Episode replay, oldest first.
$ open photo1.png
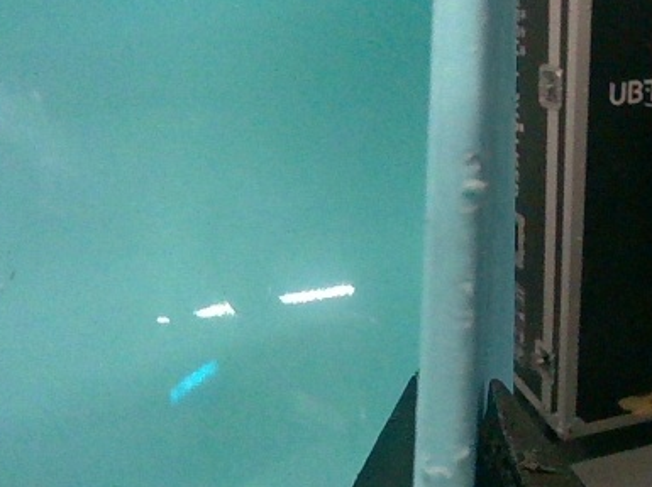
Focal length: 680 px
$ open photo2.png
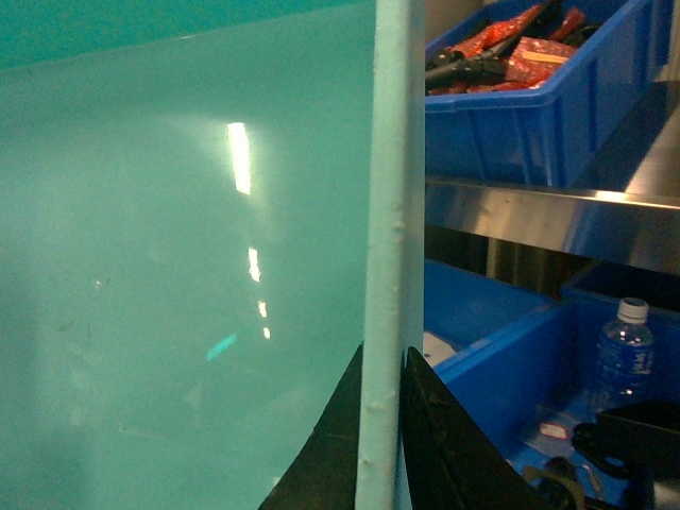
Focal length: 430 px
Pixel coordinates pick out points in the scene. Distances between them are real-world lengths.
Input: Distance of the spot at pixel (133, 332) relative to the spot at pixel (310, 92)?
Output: around 12.1 cm
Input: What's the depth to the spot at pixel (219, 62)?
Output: around 17.3 cm
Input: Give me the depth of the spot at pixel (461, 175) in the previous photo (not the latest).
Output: around 6.7 cm
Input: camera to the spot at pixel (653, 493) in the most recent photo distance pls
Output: around 48.9 cm
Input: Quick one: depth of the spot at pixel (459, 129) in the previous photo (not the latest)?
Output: around 6.6 cm
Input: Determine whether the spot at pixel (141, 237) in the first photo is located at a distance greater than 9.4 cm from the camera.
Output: yes
